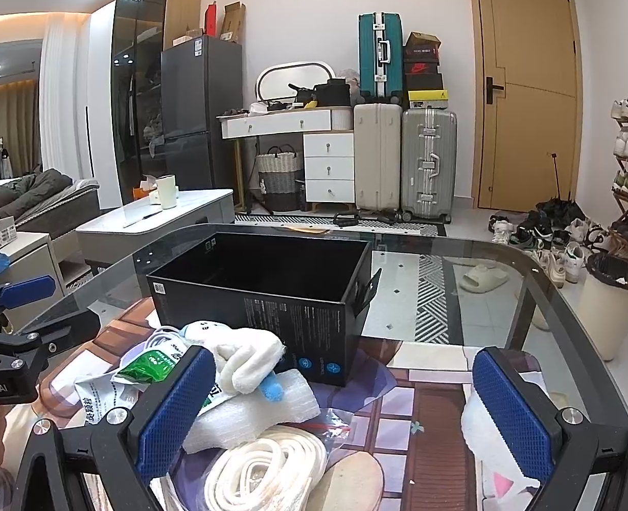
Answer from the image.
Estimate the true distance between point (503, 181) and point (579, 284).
1.24 meters
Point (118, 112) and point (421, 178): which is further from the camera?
point (118, 112)
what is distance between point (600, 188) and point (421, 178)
1.37 meters
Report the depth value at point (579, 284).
1.04 meters
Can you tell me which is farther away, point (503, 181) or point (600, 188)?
point (503, 181)
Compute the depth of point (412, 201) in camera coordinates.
1.89 meters
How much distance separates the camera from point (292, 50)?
2.14 meters
